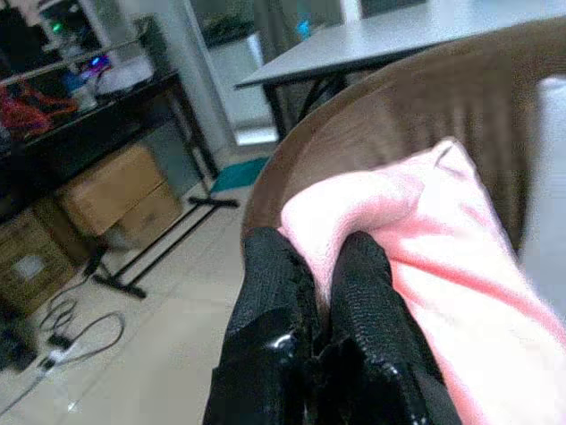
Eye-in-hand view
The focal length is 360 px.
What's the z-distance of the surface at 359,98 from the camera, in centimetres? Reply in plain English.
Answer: The range from the camera to the surface at 359,98 is 60.7 centimetres.
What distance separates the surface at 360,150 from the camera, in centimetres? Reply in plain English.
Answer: Measured from the camera, the surface at 360,150 is 58.0 centimetres away.
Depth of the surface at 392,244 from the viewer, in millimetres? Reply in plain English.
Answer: From the viewpoint of this photo, the surface at 392,244 is 114 millimetres away.
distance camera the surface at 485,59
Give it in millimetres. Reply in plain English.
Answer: The estimated depth of the surface at 485,59 from the camera is 554 millimetres.
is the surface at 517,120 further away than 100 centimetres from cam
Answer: No
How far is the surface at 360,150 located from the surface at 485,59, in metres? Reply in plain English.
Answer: A straight line from the surface at 360,150 to the surface at 485,59 would be 0.233 metres long.
